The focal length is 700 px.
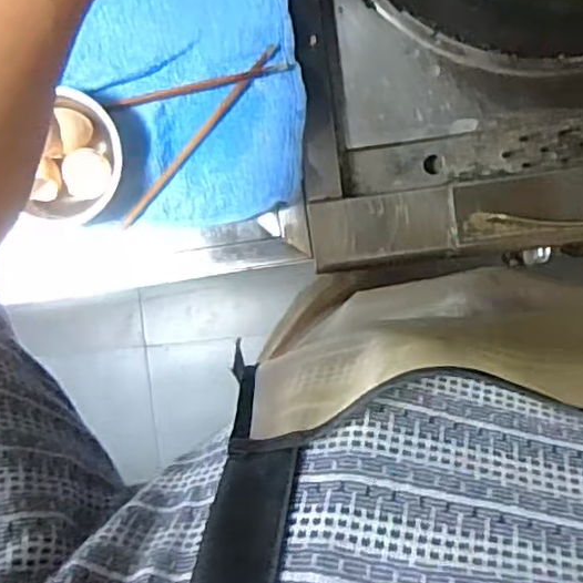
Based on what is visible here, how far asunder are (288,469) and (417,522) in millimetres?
48

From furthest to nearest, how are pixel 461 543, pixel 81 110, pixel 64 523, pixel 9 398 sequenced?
pixel 81 110
pixel 9 398
pixel 64 523
pixel 461 543

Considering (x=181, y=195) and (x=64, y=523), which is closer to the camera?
(x=64, y=523)

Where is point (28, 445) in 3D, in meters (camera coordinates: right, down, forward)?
(-0.101, 0.059, 0.266)

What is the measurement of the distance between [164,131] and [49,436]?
17.64 inches

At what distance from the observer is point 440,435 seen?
0.826ft

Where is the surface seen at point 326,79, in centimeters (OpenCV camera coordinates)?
(3.4, -21.0, 69.8)

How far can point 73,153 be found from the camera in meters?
0.656

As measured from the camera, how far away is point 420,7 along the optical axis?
670 millimetres

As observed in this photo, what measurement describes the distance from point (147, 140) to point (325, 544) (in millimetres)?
527

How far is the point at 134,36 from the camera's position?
675mm

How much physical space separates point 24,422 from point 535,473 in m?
0.194

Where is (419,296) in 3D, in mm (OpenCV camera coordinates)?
(86, 3, 473)

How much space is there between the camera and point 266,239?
2.239ft

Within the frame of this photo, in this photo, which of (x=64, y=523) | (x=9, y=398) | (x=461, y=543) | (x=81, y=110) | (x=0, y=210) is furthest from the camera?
(x=81, y=110)

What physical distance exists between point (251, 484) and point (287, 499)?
0.58 inches

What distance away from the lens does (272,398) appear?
287 mm

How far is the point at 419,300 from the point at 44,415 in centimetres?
26.7

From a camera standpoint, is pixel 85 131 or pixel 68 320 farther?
pixel 68 320

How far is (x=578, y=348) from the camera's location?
1.159 feet

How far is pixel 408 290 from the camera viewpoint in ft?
1.553

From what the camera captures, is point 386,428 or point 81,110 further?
point 81,110

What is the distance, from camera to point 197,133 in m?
0.674
